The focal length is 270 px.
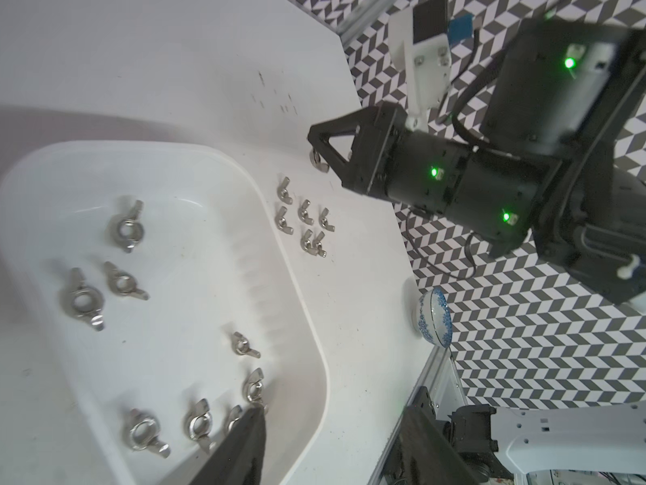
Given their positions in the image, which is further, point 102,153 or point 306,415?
point 306,415

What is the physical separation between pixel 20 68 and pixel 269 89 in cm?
24.7

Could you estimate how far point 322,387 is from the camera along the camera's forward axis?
0.24 m

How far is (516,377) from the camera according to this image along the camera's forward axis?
1.975 ft

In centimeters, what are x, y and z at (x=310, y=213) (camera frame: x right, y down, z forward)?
(-1.7, -3.6, 38.0)

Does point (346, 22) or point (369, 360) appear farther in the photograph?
point (346, 22)

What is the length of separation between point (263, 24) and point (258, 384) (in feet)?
1.45

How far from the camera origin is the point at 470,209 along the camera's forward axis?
0.682 feet

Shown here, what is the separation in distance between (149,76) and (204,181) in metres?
0.11

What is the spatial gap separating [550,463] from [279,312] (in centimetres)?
34.7

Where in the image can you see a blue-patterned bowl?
(435, 313)

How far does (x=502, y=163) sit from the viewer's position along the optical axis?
0.640 feet

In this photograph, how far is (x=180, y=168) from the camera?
0.688 feet

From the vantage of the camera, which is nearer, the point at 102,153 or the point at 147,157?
the point at 102,153

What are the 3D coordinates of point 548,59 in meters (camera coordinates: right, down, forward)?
(0.126, -0.096, 0.161)

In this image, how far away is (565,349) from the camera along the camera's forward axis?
21.37 inches

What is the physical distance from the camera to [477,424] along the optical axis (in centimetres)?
37.8

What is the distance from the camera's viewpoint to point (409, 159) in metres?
0.22
